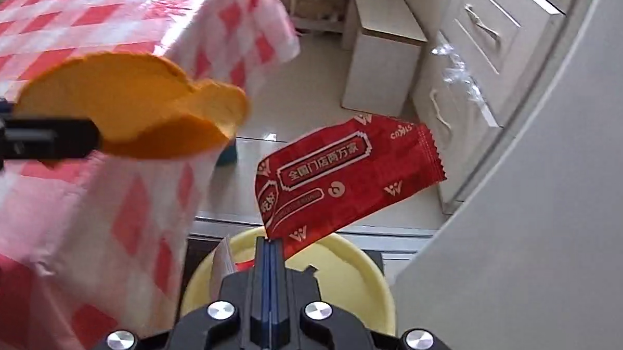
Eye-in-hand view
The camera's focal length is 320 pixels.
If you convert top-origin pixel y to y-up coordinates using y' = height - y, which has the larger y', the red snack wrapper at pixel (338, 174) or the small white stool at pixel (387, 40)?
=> The small white stool.
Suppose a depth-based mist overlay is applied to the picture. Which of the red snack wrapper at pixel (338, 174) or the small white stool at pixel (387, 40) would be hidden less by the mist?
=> The red snack wrapper.
